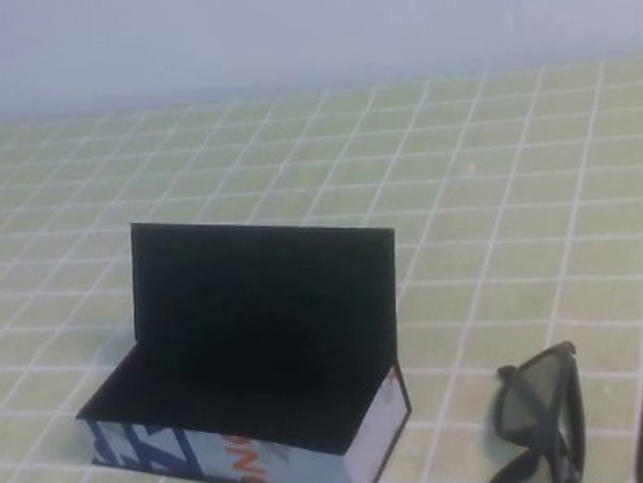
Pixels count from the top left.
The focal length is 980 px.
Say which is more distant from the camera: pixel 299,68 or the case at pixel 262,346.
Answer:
That would be pixel 299,68.
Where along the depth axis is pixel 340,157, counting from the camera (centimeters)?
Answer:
About 77.2 centimeters from the camera.
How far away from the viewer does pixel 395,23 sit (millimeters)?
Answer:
Roughly 820 millimeters from the viewpoint.
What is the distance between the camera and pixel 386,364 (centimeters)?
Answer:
Around 49.2 centimeters.
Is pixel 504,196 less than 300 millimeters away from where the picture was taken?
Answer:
No.
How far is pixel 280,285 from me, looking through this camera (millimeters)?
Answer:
Maybe 505 millimeters.
